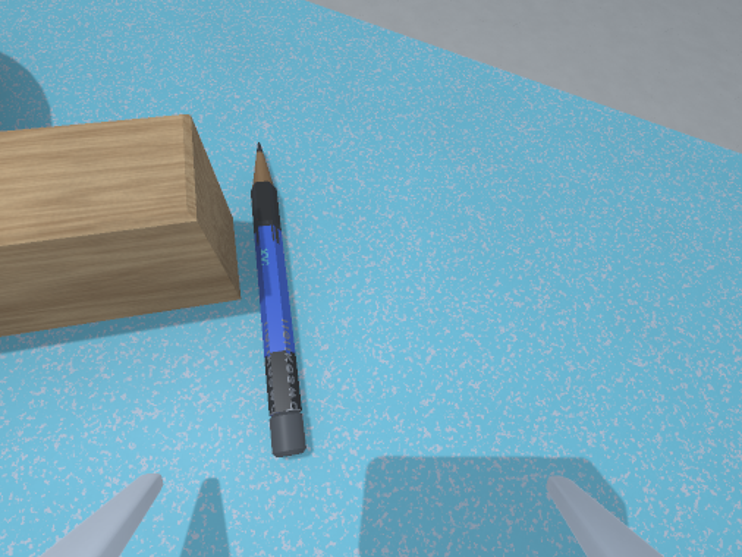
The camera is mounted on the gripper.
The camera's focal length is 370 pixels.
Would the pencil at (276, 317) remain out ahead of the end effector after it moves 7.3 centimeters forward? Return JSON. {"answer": false}
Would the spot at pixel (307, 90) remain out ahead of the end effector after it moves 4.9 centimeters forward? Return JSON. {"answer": true}
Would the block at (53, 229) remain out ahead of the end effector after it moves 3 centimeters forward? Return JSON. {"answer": false}
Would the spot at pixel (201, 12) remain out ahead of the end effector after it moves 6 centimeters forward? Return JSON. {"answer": true}
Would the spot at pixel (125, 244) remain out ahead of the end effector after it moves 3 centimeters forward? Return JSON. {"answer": false}
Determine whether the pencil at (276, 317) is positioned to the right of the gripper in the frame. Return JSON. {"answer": false}
